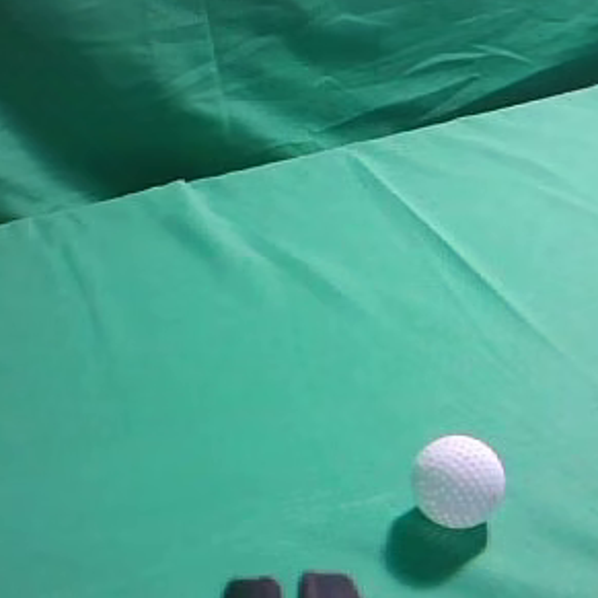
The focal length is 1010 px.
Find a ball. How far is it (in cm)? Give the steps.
Location: (461, 481)
Edges: (459, 436), (459, 529)
Size in the image = 529 - 436 = 93 px
True size: about 3.6 cm
Depth = focal length * true size / size in the image = 1010 * 3.6 / 93 = 39.1 cm
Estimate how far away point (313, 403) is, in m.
0.473
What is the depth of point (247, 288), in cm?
54.8
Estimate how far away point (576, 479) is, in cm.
42.5
